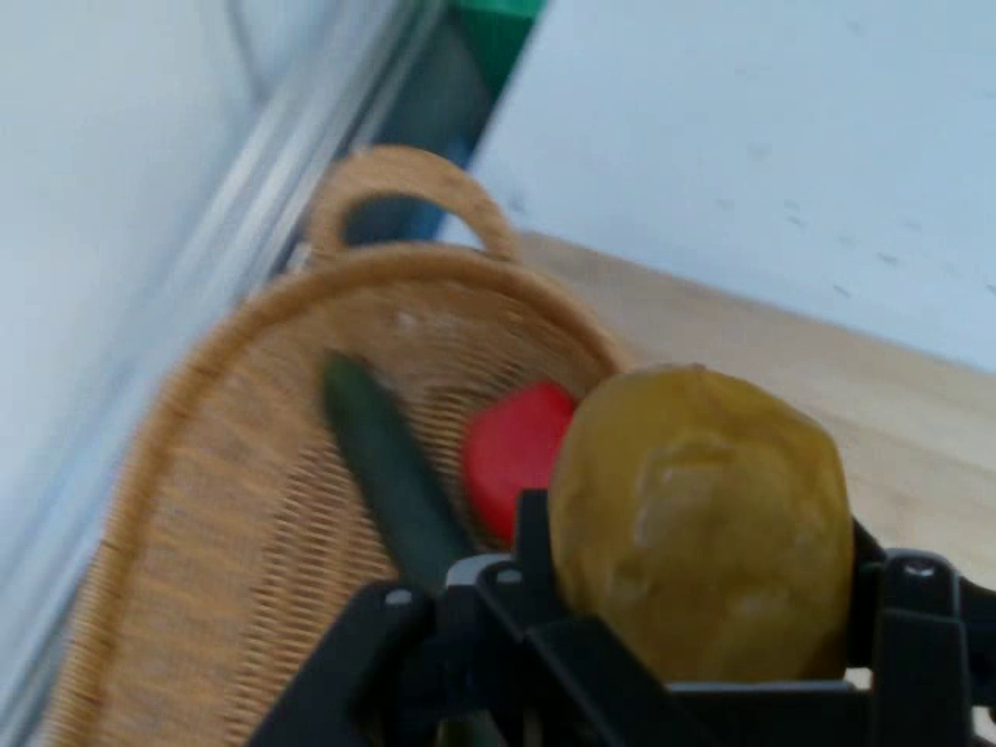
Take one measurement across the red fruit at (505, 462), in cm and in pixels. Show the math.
Actual size ≈ 7.0 cm
Edges: (481, 527), (535, 383)
Size in pixels = √((535 − 481)² + (527 − 383)²) = 154 px
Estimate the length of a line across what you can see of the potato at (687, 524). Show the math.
Actual size ≈ 4.6 cm
Edges: (550, 524), (852, 524)
Size in pixels = 852 − 550 = 302 px
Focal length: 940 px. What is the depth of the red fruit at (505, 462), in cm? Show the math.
Distance = focal length × actual size ÷ size in pixels = 940 × 7.0 ÷ 154 = 42.7 cm
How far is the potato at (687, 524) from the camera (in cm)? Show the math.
Distance = focal length × actual size ÷ size in pixels = 940 × 4.6 ÷ 302 = 14.3 cm
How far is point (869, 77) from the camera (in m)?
0.532
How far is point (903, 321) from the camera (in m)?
0.464
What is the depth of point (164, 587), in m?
0.474
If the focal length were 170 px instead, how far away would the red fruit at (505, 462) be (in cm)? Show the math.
Distance = focal length × actual size ÷ size in pixels = 170 × 7.0 ÷ 154 = 7.7 cm
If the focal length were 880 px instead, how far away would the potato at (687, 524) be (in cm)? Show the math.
Distance = focal length × actual size ÷ size in pixels = 880 × 4.6 ÷ 302 = 13.4 cm
